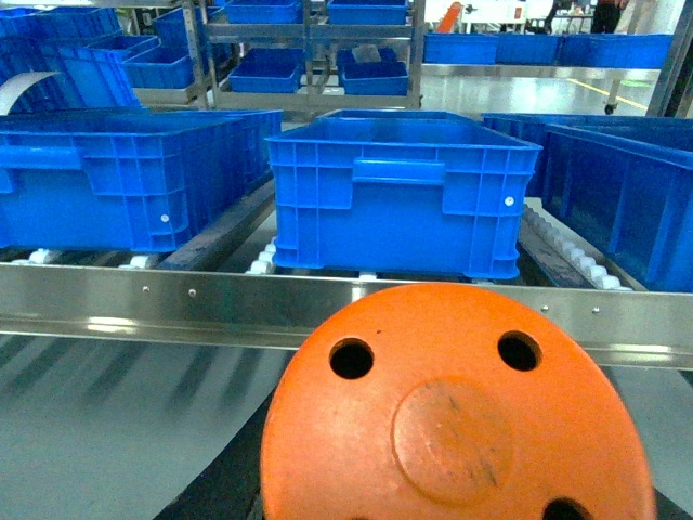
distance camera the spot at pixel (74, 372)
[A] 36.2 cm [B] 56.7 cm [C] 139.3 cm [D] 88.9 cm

[D]

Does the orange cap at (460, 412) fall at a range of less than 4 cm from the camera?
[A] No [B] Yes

[A]

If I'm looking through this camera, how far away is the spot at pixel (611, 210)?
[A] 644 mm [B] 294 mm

[A]

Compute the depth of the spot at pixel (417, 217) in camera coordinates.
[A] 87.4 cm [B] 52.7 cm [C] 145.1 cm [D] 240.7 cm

[B]

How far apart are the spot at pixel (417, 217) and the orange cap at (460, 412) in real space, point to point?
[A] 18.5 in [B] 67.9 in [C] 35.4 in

[A]

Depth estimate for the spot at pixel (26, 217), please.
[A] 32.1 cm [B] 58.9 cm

[B]

